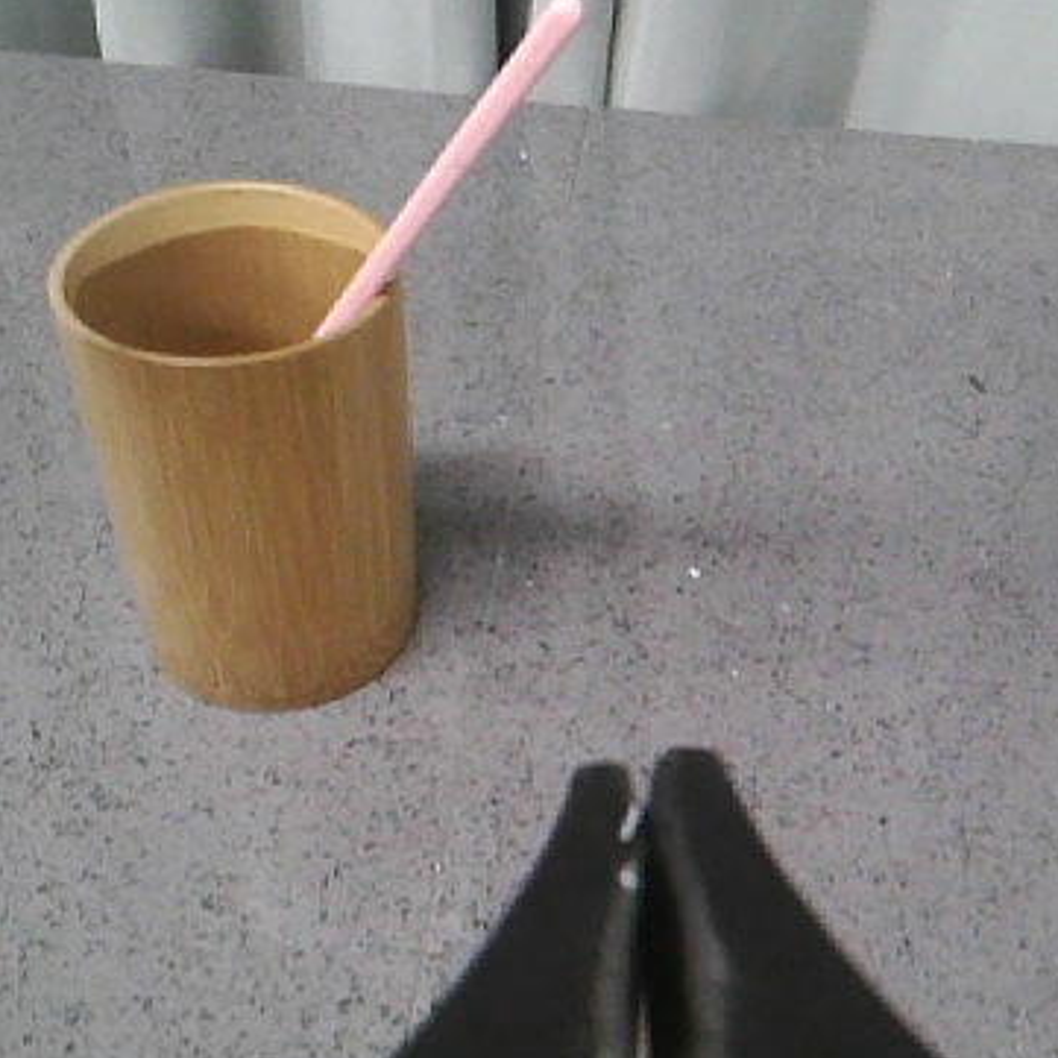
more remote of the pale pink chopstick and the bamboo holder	the bamboo holder
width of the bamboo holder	0.077 m
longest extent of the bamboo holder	0.147 m
